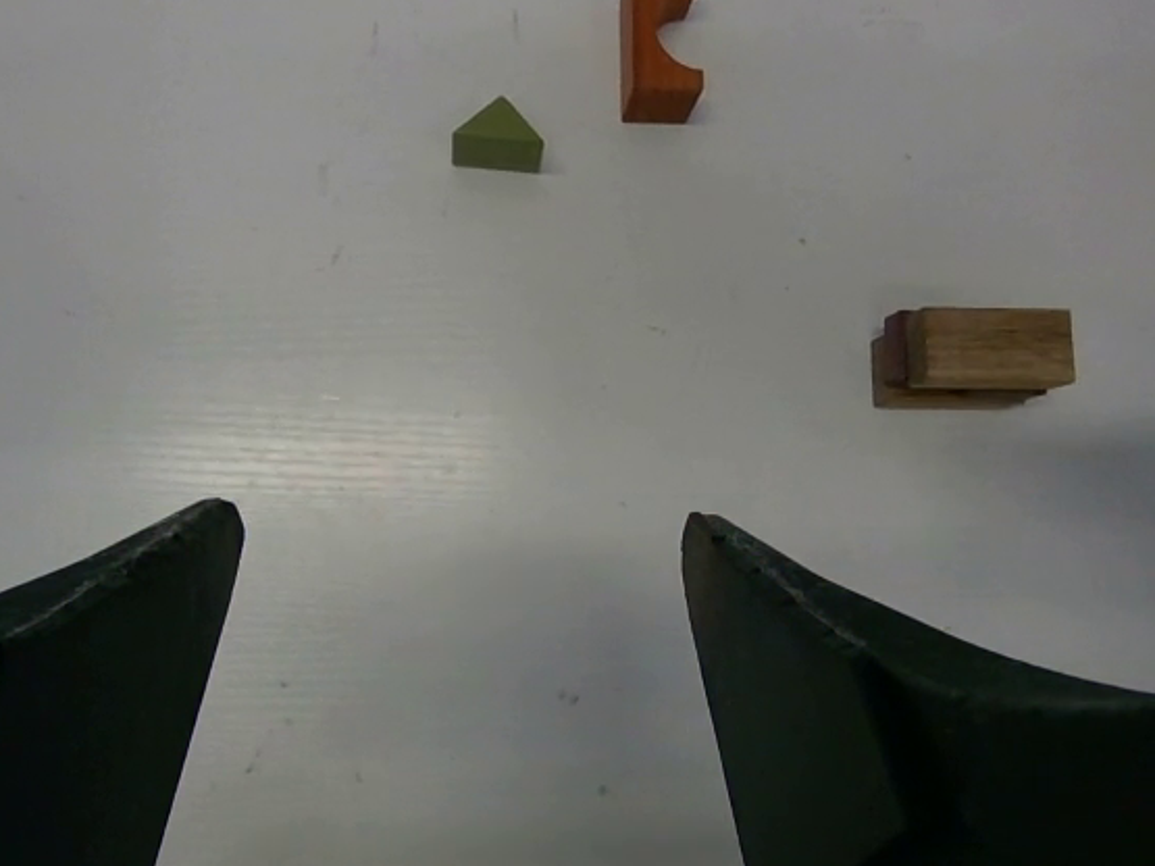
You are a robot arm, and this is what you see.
**Reading the photo row by row from the top, which of the olive-green triangle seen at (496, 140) or the brown block seen at (958, 348) would you reach first?**
the olive-green triangle

**Sliding the brown block seen at (958, 348) toward the olive-green triangle? Push it right or left, as the camera sees it?**
left

**If you nudge a selection box from the olive-green triangle to the brown block seen at (958, 348) on this image using arrow keys, do you press right or left?**
right

**Treating the picture as a map oriented with south at the top, which is further south: the brown block seen at (958, 348) or the olive-green triangle?**
the olive-green triangle

